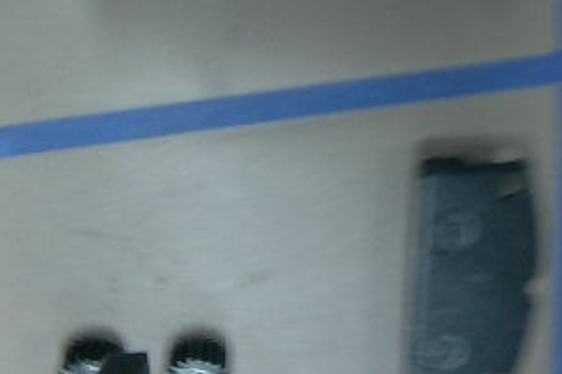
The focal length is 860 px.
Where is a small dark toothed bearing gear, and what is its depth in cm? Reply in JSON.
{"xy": [198, 365], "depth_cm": 27.8}
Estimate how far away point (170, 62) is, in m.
0.248
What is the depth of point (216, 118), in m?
0.256
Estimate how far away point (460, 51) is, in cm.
25.4
